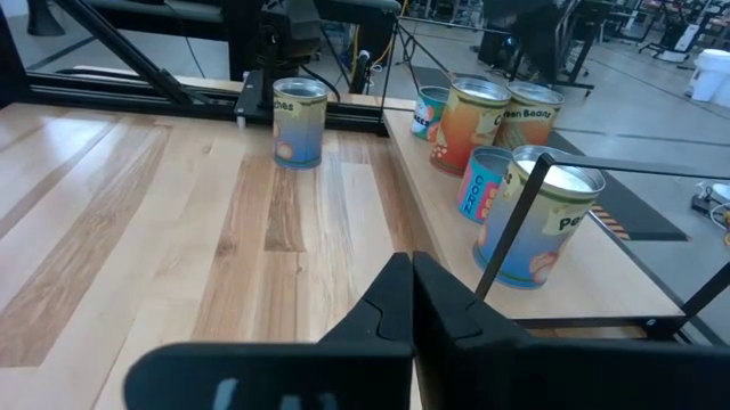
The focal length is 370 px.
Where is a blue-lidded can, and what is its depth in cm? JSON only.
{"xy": [491, 158], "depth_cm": 36.8}
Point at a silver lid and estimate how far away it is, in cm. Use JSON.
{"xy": [485, 90], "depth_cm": 40.9}
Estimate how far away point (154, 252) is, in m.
0.338
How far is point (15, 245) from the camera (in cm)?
31.9
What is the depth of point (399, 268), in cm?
9.2
